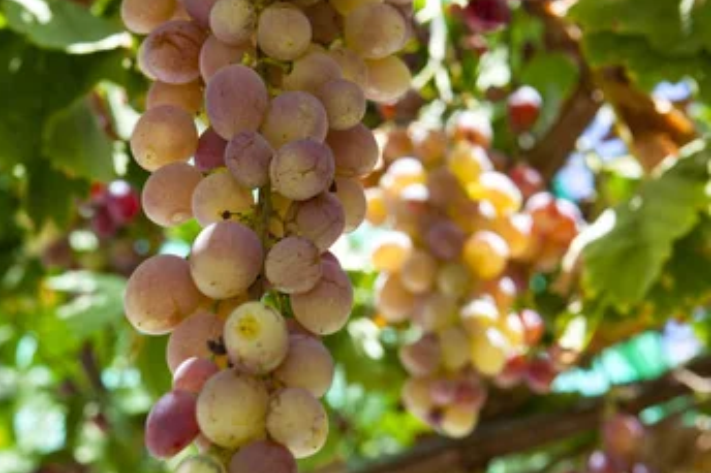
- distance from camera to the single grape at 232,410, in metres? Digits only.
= 0.432
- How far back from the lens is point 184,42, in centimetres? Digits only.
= 51.1
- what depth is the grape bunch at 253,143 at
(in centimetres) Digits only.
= 46.5
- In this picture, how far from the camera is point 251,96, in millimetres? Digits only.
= 473
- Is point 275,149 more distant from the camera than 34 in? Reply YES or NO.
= NO
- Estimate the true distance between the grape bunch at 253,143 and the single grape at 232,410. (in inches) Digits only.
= 2.8
